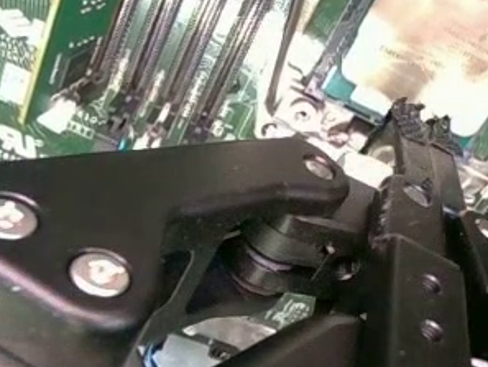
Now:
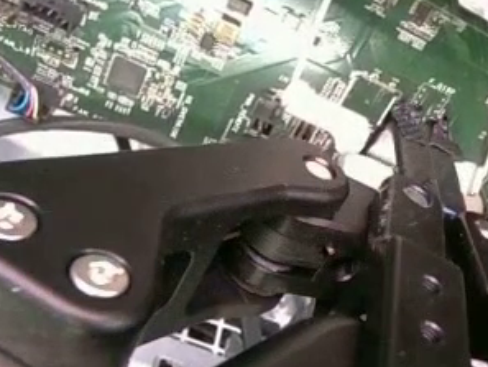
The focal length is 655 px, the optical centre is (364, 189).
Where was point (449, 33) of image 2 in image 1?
hidden
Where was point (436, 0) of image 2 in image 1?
hidden
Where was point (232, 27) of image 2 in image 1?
hidden
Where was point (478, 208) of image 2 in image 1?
hidden
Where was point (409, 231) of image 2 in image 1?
on the gripper
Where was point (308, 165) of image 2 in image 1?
on the gripper
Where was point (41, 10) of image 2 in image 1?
out of view
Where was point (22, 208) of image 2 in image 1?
on the gripper
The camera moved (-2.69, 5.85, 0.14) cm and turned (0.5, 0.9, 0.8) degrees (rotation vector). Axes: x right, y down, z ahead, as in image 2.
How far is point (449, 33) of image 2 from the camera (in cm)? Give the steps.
In image 1: hidden, so can't triangulate
Depth by eye ≈ 20.6 cm
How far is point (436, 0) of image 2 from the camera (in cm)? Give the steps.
In image 1: hidden, so can't triangulate
Depth by eye ≈ 20.1 cm
